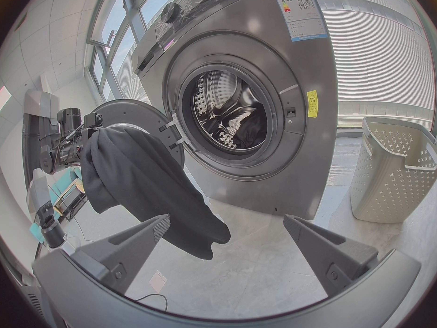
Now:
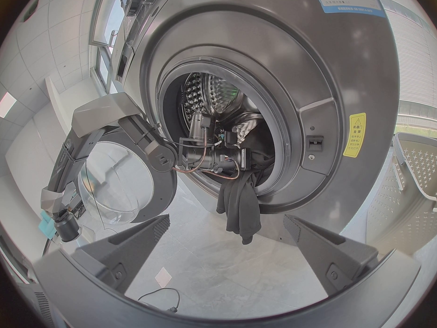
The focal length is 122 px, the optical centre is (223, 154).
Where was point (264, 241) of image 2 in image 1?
[262, 216]
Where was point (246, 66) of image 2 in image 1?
[248, 68]
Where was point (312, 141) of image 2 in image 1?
[289, 111]
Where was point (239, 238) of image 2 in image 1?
[238, 215]
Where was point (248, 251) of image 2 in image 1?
[248, 227]
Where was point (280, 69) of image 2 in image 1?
[267, 69]
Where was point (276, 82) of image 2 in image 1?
[265, 77]
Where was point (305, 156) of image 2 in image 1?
[286, 122]
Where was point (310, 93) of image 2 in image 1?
[284, 82]
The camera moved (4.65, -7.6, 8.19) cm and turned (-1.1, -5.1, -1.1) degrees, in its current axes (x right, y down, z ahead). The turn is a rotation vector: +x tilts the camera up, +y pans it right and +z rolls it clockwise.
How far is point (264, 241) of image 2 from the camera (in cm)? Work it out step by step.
Same point in image 1: (262, 216)
Lens distortion: too large to triangulate
Depth by eye: about 43.0 cm
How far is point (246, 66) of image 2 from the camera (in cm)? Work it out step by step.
Same point in image 1: (248, 68)
Lens distortion: too large to triangulate
Depth by eye: about 12.2 cm
